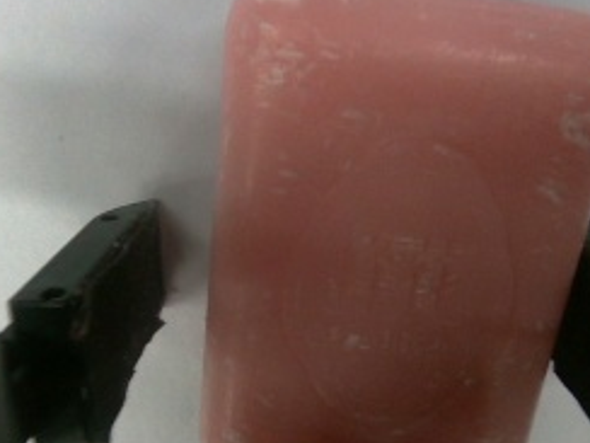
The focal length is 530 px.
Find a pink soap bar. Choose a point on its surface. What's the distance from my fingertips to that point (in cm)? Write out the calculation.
Where the fingertips would meet: pixel (328, 243), depth ≈ 11.2 cm
Pink soap bar: pixel (409, 245), depth ≈ 6.3 cm
Ahead = object depth − fingertip depth = 6.3 − 11.2 = -4.9 cm
Right of the fingertips ≈ 0.6 cm
Down from the fingertips ≈ -0.3 cm
Straight-line distance = √(ahead² + right² + down²) = √((-4.9)² + 0.6² + (-0.3)²) = 4.9 cm
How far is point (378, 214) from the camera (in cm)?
6.2
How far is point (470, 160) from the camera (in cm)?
6.0
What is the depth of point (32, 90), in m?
0.094
